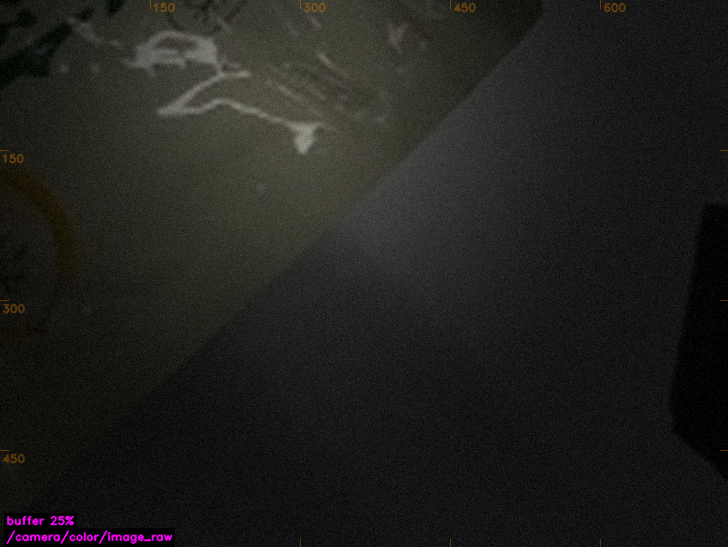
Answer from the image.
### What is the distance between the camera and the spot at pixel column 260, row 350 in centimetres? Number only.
15.8

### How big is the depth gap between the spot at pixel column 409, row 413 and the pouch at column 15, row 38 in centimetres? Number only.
3.6

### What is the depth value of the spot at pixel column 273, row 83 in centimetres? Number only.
13.3

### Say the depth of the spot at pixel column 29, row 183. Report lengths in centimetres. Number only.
12.4

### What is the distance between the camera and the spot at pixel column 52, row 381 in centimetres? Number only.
13.6

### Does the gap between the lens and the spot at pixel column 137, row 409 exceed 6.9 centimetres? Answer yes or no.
yes

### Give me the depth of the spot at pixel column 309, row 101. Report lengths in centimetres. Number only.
13.4

